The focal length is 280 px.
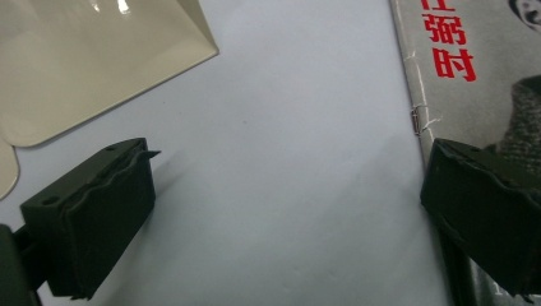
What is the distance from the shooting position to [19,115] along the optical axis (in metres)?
0.107

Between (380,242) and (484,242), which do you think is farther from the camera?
(380,242)

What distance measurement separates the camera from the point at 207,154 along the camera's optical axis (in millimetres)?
104

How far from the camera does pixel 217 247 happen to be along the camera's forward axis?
0.301 feet

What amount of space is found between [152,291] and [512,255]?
3.79 inches

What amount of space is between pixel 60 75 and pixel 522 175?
0.159 m

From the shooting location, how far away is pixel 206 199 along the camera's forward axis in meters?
0.098

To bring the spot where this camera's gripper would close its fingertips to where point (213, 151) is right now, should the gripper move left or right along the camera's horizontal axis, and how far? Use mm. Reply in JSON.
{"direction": "left", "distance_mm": 31}

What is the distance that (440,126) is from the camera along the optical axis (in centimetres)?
10.8

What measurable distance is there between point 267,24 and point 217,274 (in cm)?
10.8

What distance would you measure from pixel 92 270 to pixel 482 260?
0.092 metres

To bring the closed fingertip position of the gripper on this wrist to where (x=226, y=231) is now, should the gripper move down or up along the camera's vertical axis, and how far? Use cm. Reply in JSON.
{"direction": "down", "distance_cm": 2.5}

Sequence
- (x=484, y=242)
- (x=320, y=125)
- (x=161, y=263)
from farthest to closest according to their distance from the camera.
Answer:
1. (x=320, y=125)
2. (x=161, y=263)
3. (x=484, y=242)

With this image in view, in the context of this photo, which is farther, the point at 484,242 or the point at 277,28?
the point at 277,28

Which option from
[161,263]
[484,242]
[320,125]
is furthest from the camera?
[320,125]

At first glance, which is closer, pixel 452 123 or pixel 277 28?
pixel 452 123

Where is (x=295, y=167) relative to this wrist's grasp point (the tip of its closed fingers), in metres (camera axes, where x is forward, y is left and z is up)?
(-0.009, 0.001, -0.003)

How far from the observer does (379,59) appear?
0.123 metres

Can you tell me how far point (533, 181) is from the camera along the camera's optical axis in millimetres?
61

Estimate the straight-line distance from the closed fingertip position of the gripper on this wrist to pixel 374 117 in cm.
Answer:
3.6

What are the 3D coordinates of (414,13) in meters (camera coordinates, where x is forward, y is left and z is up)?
(0.130, -0.068, 0.066)

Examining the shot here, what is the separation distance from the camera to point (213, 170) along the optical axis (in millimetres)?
102

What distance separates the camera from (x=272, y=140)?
0.351 feet

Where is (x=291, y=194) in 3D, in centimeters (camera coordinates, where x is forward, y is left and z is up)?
(9.9, -0.7, -1.5)

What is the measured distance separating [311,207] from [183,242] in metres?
0.045

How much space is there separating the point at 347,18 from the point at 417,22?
0.106 feet

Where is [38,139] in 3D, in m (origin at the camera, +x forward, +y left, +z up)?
(0.104, 0.088, 0.005)
